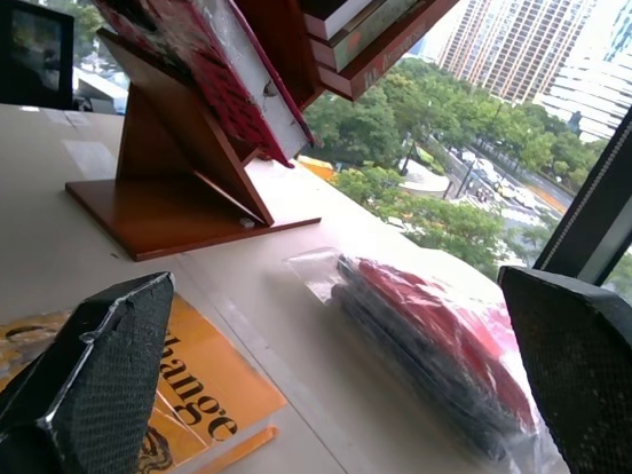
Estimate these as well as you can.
true distance point (266, 382) to point (156, 23) - 27 cm
relative depth point (156, 23) wrt point (266, 382) - 6 cm
camera-to-point (196, 334) distance - 30 cm
estimated 3D distance, point (121, 58) to point (145, 33) - 9 cm
less depth (point (157, 432) vs point (95, 471)) - Point (95, 471)
